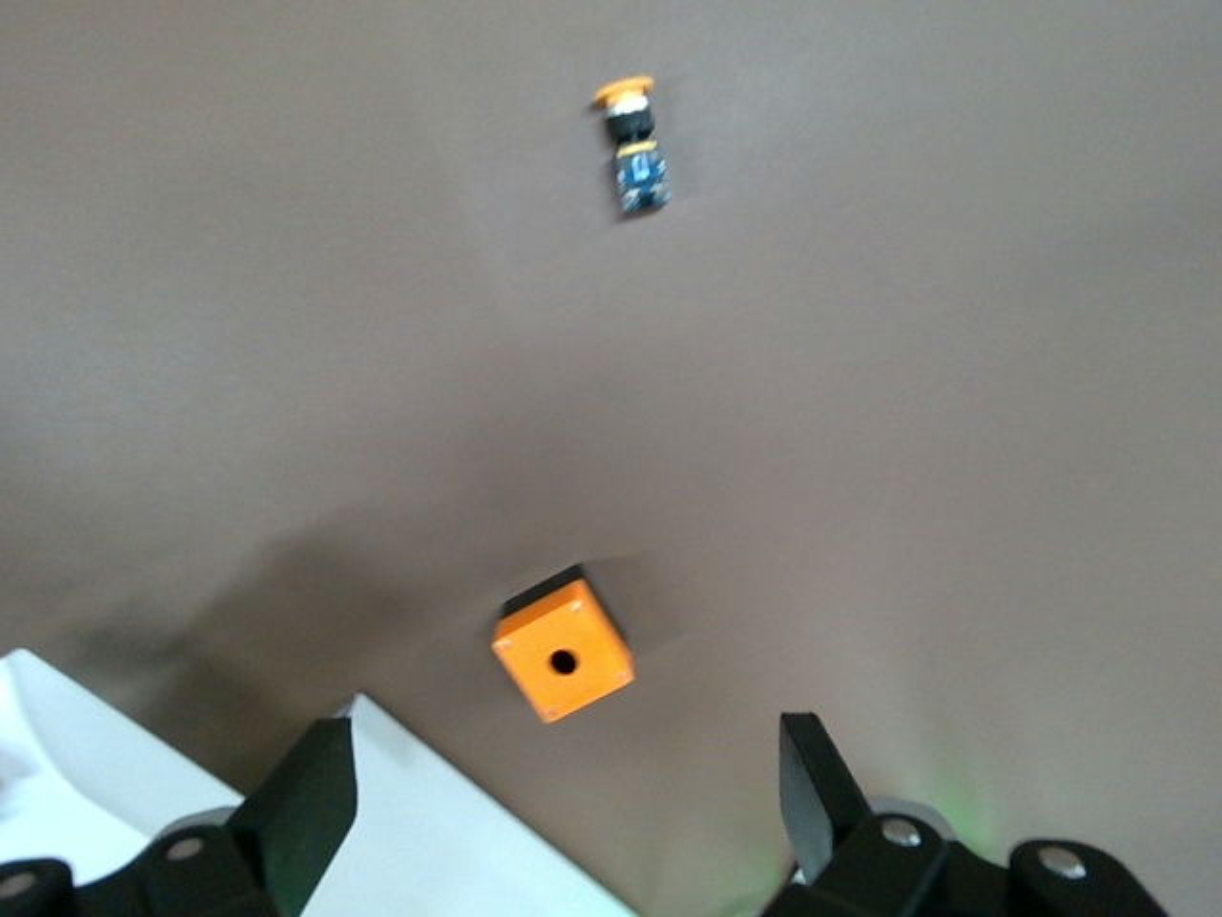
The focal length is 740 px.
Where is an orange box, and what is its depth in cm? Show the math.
Position in the image: (558, 640)
Endpoints: (512, 675), (608, 619)
Span in the image = √((608 − 512)² + (675 − 619)²) = 111 px
Actual span ≈ 7.9 cm
Depth = focal length × actual span / span in the image = 740 × 7.9 / 111 = 52.7 cm
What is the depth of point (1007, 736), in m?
0.630
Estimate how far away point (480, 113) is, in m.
0.482
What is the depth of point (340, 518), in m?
0.555
